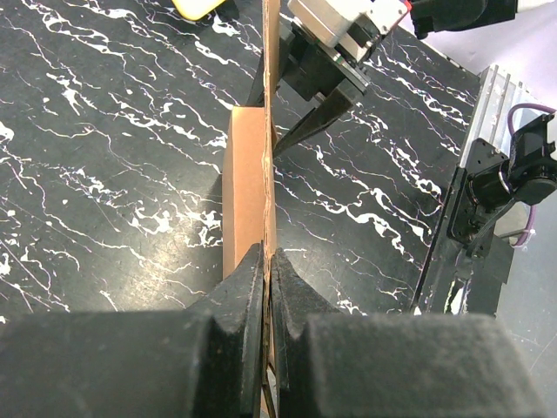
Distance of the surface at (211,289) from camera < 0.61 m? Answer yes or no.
yes
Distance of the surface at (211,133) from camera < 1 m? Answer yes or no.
yes
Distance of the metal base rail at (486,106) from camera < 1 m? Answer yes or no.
yes
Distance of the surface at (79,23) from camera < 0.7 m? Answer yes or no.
yes
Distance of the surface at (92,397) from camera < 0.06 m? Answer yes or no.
yes
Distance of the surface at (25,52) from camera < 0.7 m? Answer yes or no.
yes
